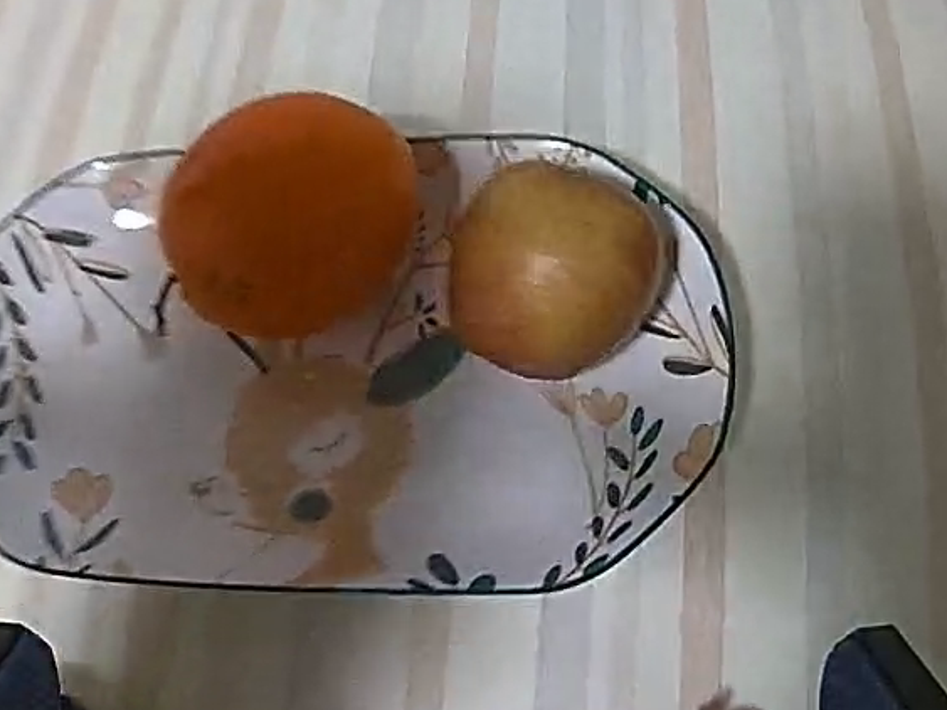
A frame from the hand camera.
1. How wide is the brownish fruit seen at (559, 259) where the fingers would close on it? I need it in centimeters. Answer in JSON.
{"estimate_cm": 6.2}
2. Distance from camera: which is greater, the floral plate seen at (101, 433) or the brownish fruit seen at (559, 259)? Answer in JSON.
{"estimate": "floral plate"}
